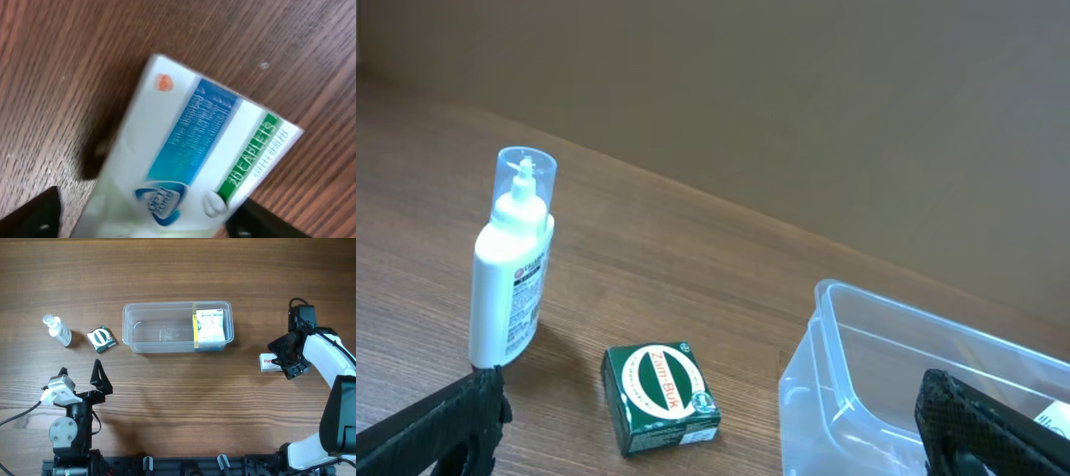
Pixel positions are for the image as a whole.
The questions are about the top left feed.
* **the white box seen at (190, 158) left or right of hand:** Right
